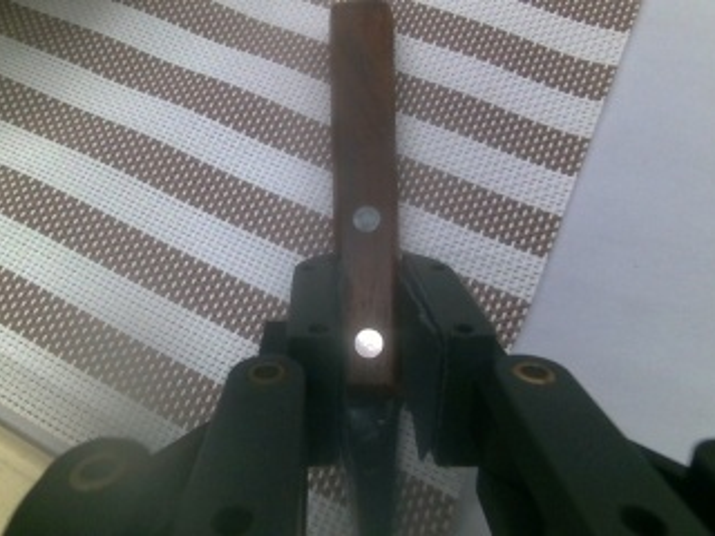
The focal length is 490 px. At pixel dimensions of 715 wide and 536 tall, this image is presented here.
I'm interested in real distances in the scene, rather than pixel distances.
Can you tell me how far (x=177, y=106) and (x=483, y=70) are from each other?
79 millimetres

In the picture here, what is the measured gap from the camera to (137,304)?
0.107 meters

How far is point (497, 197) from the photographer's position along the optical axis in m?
0.116

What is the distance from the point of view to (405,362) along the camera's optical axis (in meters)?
0.085

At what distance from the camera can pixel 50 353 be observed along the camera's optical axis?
0.103 meters

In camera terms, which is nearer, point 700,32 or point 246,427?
point 246,427

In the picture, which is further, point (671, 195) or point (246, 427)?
point (671, 195)

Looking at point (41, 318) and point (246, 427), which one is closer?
point (246, 427)

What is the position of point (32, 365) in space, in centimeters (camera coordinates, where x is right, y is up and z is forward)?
(-7.2, -2.2, 10.2)

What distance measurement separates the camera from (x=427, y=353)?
7.5cm

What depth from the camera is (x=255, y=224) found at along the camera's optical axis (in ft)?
0.370

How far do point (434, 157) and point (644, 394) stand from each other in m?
0.068

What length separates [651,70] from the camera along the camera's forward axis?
12.6 centimetres

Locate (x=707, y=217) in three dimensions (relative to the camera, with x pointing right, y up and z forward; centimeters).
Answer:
(7.9, 1.1, 11.5)

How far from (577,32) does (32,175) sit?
0.144 meters

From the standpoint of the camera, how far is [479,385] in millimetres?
71

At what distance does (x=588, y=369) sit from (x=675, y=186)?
0.049 meters

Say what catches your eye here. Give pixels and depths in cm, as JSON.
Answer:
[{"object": "fork", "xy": [363, 188], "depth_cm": 9.4}]
